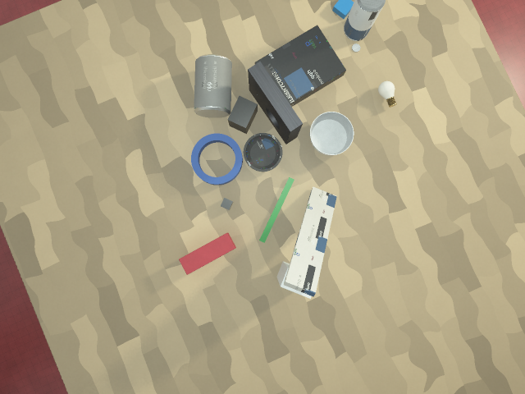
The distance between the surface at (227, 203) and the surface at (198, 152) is 0.120 meters.
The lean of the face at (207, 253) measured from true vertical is 90°.
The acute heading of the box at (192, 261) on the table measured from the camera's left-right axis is 29°.
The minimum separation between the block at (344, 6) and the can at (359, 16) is 0.007 meters.
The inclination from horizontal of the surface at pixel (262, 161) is 1°.
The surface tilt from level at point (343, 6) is 1°.
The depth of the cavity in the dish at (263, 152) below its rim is 0.018 meters.
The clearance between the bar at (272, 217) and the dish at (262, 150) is 0.035 meters.
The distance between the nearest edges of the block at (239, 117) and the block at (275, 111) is 0.010 meters.
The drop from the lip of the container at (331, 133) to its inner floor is 0.037 meters.
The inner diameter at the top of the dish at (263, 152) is 0.071 meters.
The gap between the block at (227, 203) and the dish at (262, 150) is 0.078 meters.
